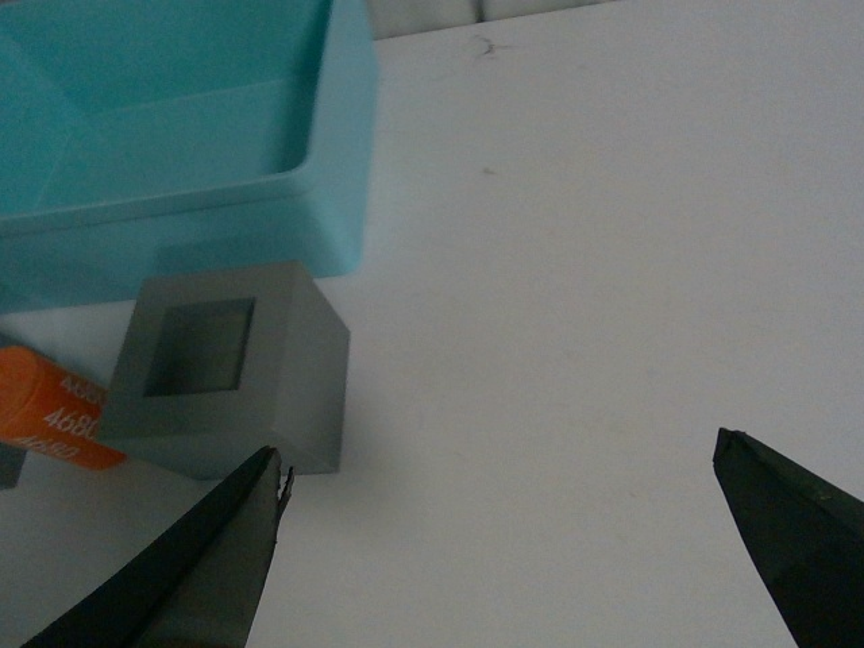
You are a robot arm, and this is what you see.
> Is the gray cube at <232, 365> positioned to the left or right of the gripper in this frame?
Left, as far as I can tell.
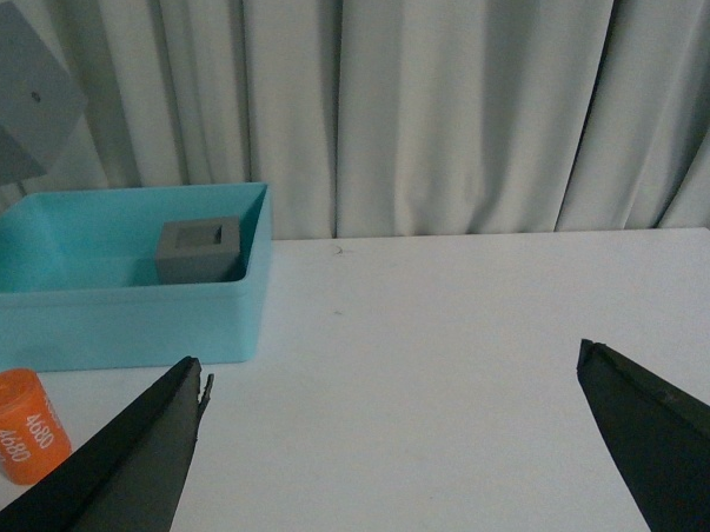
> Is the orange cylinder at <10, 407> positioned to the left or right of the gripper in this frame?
Left, as far as I can tell.
